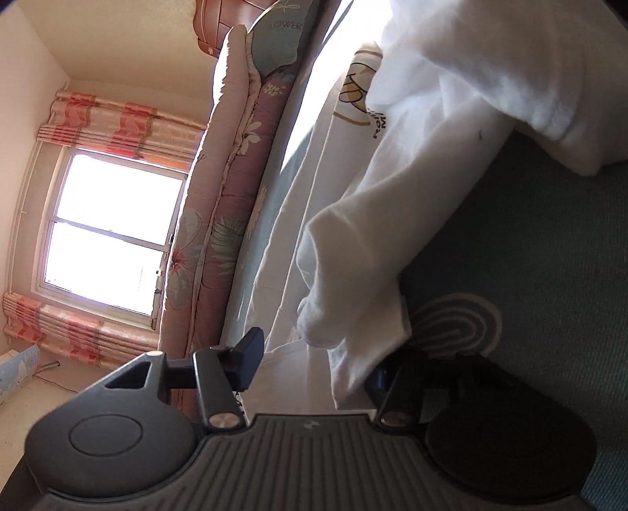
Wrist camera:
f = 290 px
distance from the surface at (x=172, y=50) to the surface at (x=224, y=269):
164.9 centimeters
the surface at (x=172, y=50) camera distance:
136.3 centimeters
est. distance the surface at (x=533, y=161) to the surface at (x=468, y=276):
5.3 centimeters
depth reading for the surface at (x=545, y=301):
6.9 centimeters
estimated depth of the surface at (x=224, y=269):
81.3 centimeters
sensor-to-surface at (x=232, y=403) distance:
6.6 centimeters
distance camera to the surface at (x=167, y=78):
166.3 centimeters
